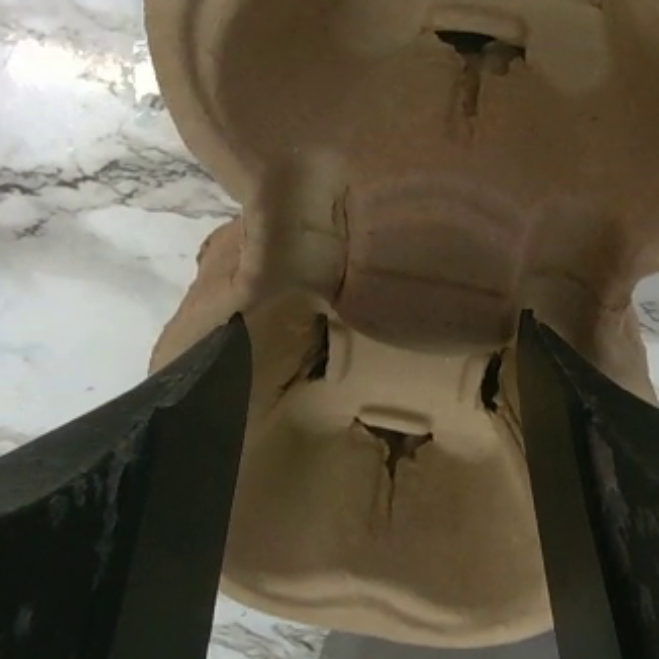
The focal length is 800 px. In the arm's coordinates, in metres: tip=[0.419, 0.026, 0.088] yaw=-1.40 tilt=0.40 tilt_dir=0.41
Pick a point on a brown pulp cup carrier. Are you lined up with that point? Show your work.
Brown pulp cup carrier: pixel (530, 47)
Where the gripper would land: (381, 337)
Gap right in the picture ≈ 0.026 m
Gap up in the picture ≈ 0.045 m
Picture right, in the arm's axes = (cos(yaw), sin(yaw)) = (cos(-1.40), sin(-1.40)) = (0.170, -0.985)
Picture up, in the arm's axes = (-sin(yaw), cos(yaw)) = (0.985, 0.170)
Move = gap right × picture right + gap up × picture up = 0.026 × (0.170, -0.985) + 0.045 × (0.985, 0.170) = (0.049, -0.018) m
New position = tip + move = (0.419, 0.026) + (0.049, -0.018) = (0.468, 0.008) m
Distance to move = √(0.049² + (-0.018)²) = 0.052 m
Lined up (within 0.02 m)? 0.052 ≥ 0.02, so no
